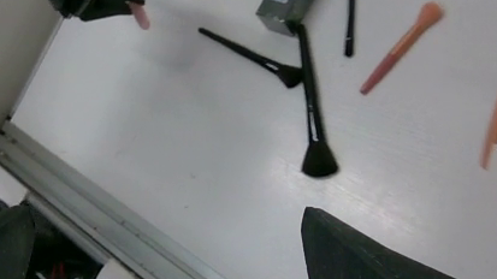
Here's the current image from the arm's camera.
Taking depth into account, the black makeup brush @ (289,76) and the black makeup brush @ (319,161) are 11 centimetres apart.
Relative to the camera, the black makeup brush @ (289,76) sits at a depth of 56 centimetres.
